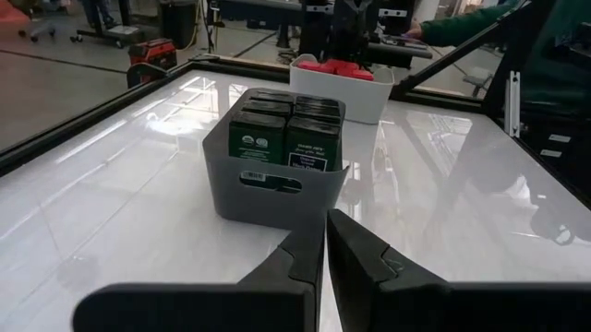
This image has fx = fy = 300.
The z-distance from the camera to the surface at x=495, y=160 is 20.4 inches.
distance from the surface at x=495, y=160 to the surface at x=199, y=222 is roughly 19.6 inches
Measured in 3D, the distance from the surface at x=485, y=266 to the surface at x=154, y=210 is 14.0 inches.
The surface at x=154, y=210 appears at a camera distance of 12.6 inches.
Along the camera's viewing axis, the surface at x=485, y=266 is 12.1 inches out.
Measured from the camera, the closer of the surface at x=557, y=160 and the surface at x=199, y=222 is the surface at x=199, y=222.
